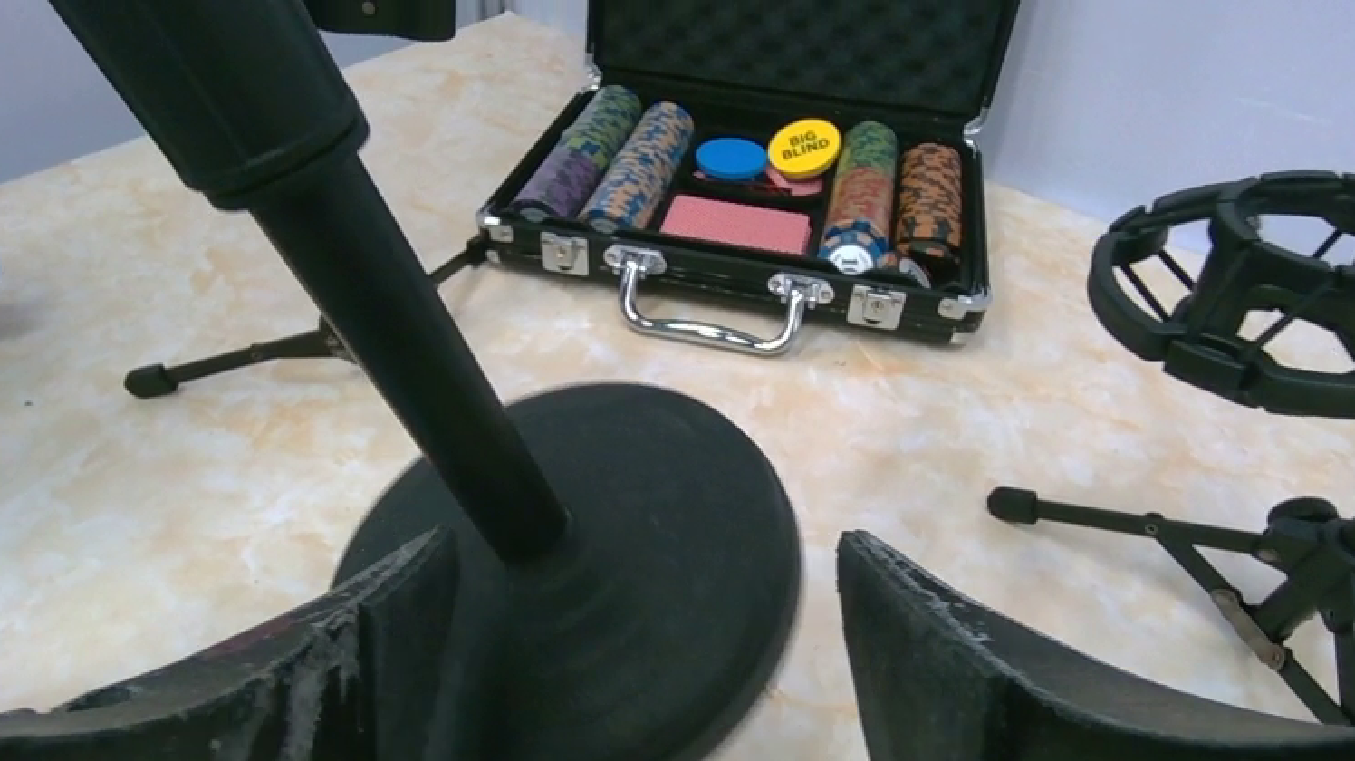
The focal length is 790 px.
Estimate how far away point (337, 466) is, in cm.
37.4
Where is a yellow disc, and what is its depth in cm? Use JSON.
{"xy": [805, 145], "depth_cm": 54.5}
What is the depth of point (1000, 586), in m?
0.34
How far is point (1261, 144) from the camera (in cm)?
50.8
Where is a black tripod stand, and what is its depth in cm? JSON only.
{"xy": [1337, 557], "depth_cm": 26.9}
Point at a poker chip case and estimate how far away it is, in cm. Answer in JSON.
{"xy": [709, 67], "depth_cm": 59.1}
